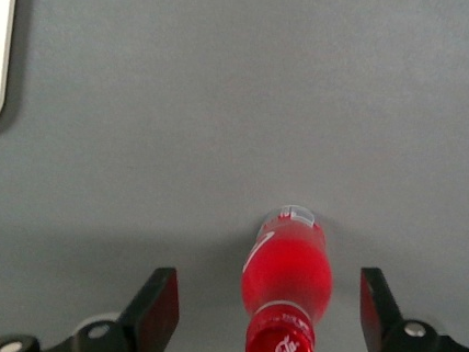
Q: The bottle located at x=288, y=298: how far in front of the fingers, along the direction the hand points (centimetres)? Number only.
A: 3.1
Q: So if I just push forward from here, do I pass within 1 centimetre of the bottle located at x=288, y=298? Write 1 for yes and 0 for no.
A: 0
